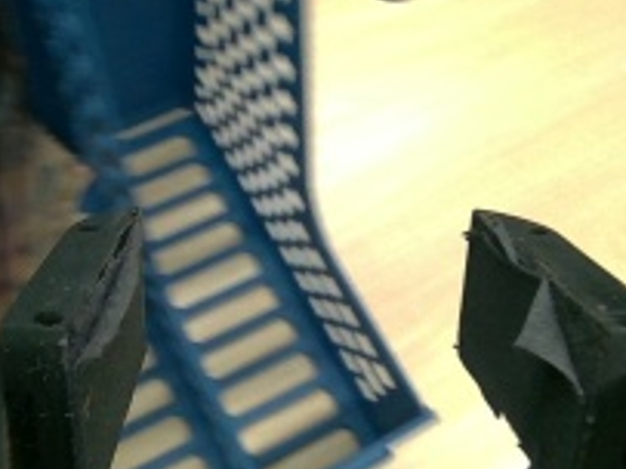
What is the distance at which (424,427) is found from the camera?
1.026 ft

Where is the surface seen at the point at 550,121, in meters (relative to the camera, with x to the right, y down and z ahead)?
(0.169, -0.081, 0.499)

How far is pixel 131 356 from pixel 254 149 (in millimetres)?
296

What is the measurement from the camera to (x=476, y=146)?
18.98 inches

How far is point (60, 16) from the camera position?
25.8 centimetres

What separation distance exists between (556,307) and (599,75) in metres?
0.495

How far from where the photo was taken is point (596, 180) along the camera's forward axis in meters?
0.483

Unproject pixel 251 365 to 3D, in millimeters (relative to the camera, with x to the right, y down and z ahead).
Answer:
(-37, 77, 394)

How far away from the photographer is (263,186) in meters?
0.395

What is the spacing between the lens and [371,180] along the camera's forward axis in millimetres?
458

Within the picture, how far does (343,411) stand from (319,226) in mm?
119

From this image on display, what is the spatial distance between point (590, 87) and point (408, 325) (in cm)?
24.3

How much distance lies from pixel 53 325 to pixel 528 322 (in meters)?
0.058

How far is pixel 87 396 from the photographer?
0.245ft

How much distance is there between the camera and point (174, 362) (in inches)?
15.24

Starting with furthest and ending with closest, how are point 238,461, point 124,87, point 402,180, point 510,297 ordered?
point 402,180
point 124,87
point 238,461
point 510,297

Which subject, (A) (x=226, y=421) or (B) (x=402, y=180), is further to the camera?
(B) (x=402, y=180)

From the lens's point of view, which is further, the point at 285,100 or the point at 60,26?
the point at 285,100

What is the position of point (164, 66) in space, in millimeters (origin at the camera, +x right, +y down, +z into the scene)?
(-93, -105, 411)

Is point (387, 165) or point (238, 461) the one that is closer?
point (238, 461)

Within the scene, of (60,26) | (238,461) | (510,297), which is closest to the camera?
(510,297)

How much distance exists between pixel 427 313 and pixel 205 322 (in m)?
0.137

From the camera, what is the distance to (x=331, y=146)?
466 mm
